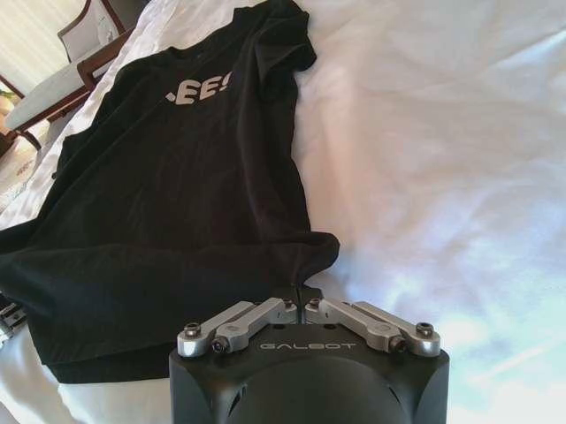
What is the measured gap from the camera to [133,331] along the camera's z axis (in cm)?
28.4

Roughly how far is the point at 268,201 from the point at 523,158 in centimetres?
19.0

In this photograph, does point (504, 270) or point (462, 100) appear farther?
point (462, 100)

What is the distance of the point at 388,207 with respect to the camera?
0.262 m

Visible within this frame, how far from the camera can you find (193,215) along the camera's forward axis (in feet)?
1.139

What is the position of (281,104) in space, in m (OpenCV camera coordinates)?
(0.004, -0.124, 0.392)

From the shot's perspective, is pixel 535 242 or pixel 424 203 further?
pixel 424 203

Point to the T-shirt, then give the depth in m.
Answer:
[176, 193], 0.381 m

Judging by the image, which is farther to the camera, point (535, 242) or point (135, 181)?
point (135, 181)

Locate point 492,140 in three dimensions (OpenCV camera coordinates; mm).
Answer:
(161, -56, 259)

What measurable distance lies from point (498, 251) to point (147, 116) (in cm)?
46.6

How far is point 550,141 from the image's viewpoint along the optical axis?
0.240 m

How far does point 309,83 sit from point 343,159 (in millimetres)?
143

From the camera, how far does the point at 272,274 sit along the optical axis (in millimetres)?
248

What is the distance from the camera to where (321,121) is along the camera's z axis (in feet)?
1.159

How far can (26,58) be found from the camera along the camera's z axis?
3600 millimetres

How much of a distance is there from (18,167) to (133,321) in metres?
4.187

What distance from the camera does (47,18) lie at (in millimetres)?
3319
